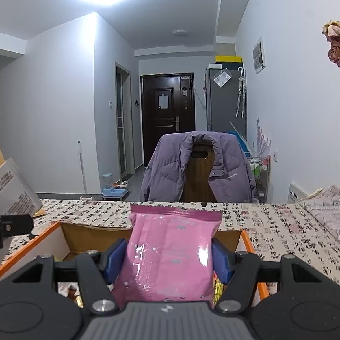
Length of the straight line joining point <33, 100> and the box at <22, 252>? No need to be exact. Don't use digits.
Three hundred twenty-three centimetres.

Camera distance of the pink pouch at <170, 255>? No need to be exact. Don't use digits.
Twelve centimetres.

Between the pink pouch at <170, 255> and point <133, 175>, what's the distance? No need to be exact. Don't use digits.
Four hundred thirteen centimetres.

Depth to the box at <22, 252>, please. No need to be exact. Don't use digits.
Twenty-five centimetres.

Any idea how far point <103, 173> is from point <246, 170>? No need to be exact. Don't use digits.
Two hundred twenty-six centimetres.

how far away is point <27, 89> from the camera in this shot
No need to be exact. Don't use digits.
Two hundred sixty-one centimetres.

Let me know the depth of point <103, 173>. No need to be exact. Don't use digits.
Two hundred ninety-three centimetres.

